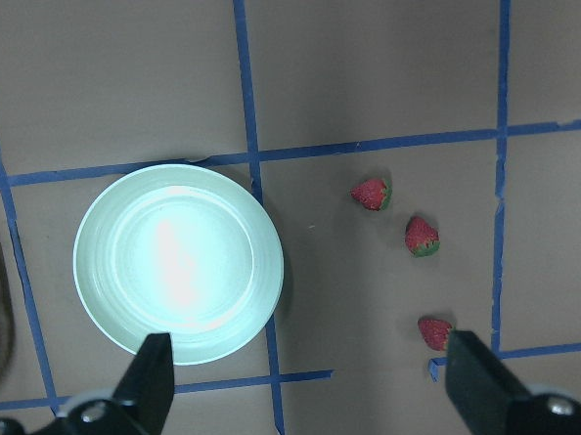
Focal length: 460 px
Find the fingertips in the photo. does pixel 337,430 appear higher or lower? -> In the photo, pixel 337,430 appears lower than the fingertips.
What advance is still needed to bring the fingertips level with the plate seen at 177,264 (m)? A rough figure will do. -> It's 0.29 meters.
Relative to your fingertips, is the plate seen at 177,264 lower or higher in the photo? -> In the photo, the plate seen at 177,264 appears higher than the fingertips.
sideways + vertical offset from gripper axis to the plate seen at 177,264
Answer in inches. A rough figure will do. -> Shift 5 inches left and 2 inches down.
